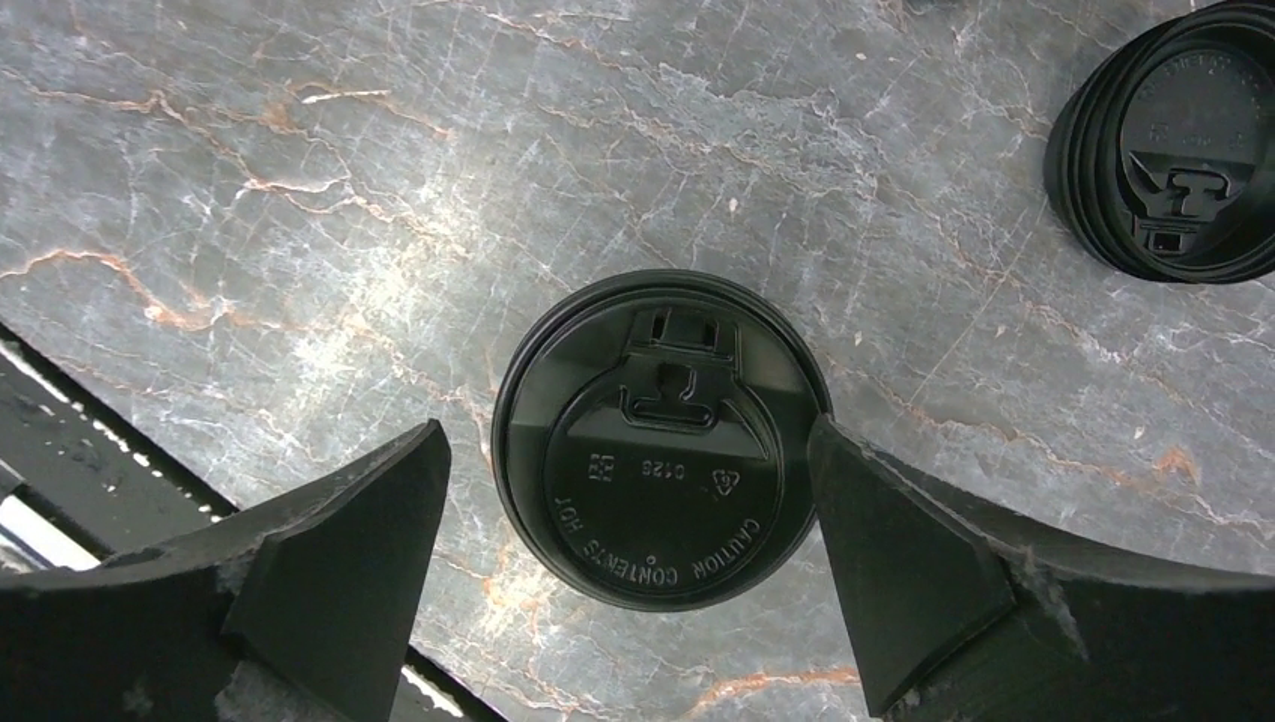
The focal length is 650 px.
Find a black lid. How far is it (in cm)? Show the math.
Location: (662, 402)
Edge pixels: (632, 606), (684, 270)
Size in pixels = √((684 - 632)² + (606 - 270)²) = 340 px
Real size ≈ 8.5 cm
Depth = focal length · real size / size in pixels = 650 · 8.5 / 340 = 16.2 cm
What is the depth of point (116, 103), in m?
0.251
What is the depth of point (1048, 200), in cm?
25.4
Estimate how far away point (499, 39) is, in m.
0.248
